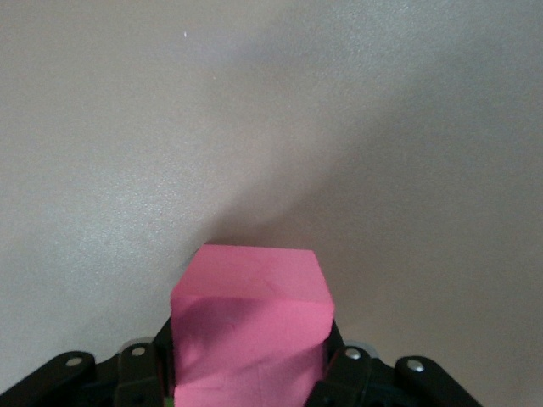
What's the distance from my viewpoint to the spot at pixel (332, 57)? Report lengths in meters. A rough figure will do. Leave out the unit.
0.16
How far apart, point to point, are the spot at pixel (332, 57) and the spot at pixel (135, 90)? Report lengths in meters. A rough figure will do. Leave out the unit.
0.10
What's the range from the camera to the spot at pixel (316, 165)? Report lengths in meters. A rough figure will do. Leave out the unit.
0.17
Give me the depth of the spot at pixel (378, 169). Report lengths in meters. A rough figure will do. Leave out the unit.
0.17
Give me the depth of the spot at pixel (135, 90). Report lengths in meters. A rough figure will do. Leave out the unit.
0.16
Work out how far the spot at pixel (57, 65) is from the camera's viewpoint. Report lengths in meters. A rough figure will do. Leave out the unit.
0.16
